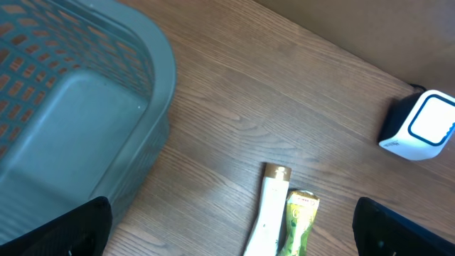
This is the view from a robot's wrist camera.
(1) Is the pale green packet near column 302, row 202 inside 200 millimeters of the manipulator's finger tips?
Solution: Nope
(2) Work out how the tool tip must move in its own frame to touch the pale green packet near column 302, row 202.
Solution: Right by 134 millimeters, then down by 232 millimeters, then forward by 247 millimeters
